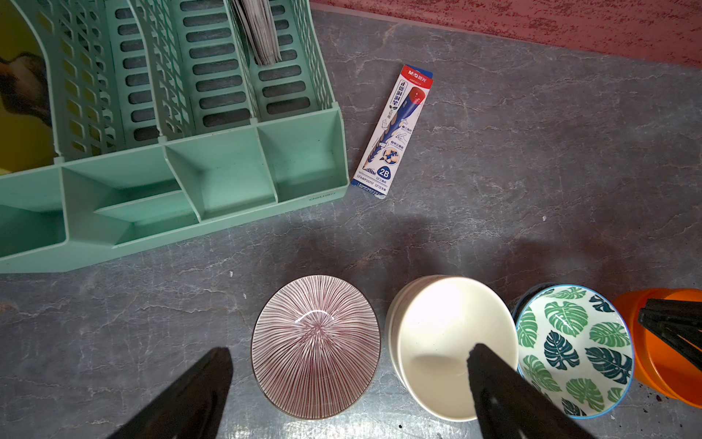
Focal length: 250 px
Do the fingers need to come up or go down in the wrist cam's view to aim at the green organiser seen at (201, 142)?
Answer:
Up, in the camera frame.
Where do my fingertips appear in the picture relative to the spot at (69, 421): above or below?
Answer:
The fingertips appear above the spot at (69, 421) in the picture.
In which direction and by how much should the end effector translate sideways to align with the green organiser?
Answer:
Estimate: 14 cm left.
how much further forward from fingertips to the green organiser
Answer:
17 cm ahead.
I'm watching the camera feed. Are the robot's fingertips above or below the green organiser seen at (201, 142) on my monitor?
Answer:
The robot's fingertips appear below the green organiser seen at (201, 142) in the image.
